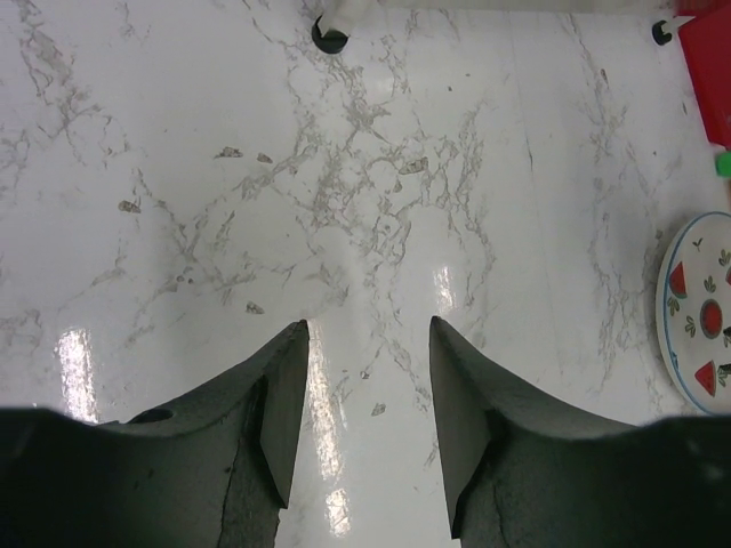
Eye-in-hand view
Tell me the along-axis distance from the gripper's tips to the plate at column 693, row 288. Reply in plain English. About 19.1 cm.
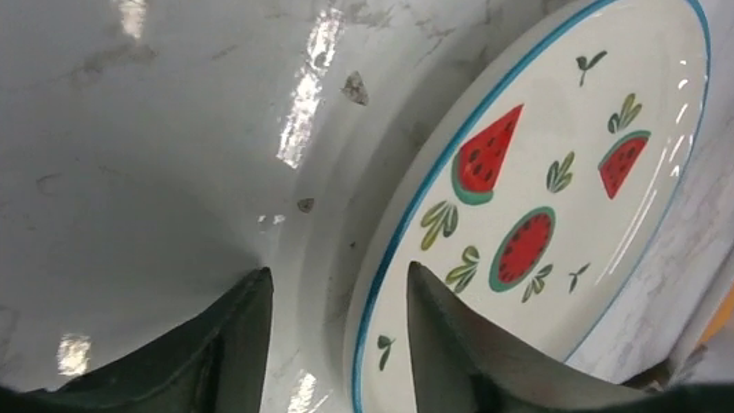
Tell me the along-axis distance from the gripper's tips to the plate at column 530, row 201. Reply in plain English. About 5.6 cm.
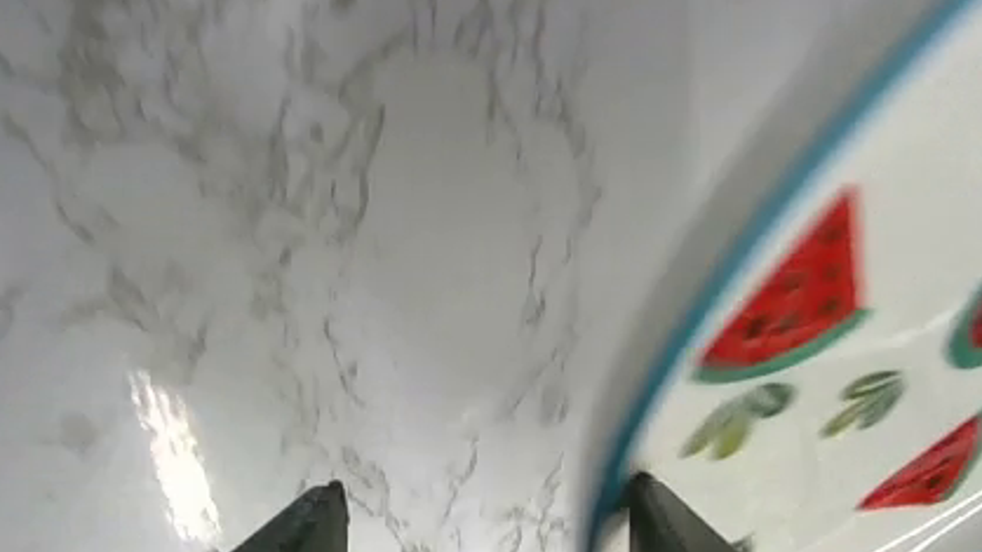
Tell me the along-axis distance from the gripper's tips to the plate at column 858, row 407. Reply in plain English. About 2.6 cm.
